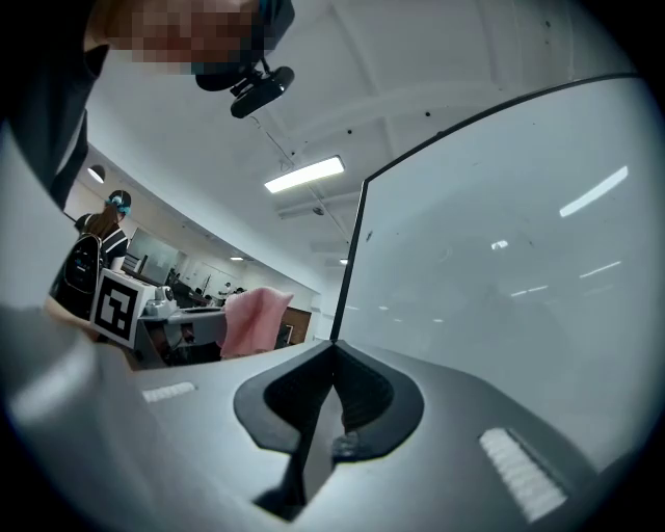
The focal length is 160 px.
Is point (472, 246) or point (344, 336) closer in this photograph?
point (472, 246)

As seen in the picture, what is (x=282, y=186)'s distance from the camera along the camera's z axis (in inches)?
76.93

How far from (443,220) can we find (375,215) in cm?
15.7

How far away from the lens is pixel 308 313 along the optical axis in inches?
218.80

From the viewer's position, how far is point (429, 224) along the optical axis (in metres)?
0.218

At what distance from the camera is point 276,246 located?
377.8cm

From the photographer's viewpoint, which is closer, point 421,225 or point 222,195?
point 421,225

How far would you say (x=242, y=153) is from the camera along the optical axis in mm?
2279

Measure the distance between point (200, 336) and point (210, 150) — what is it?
3.515 m

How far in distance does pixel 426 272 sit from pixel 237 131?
3307 mm

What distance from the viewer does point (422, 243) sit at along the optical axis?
0.219m

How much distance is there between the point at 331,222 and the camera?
12.131 feet

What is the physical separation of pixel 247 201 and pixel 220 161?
95.8 centimetres

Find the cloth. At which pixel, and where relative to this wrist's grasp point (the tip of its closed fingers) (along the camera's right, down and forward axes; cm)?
(253, 319), offset (-10.3, 2.1, 8.6)

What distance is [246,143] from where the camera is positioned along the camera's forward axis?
211.6cm

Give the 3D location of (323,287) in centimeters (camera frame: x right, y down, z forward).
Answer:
(-38.5, 80.2, 552.0)

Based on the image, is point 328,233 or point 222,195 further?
point 328,233

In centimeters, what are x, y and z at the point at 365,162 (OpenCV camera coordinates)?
(47.8, -159.3, 217.7)
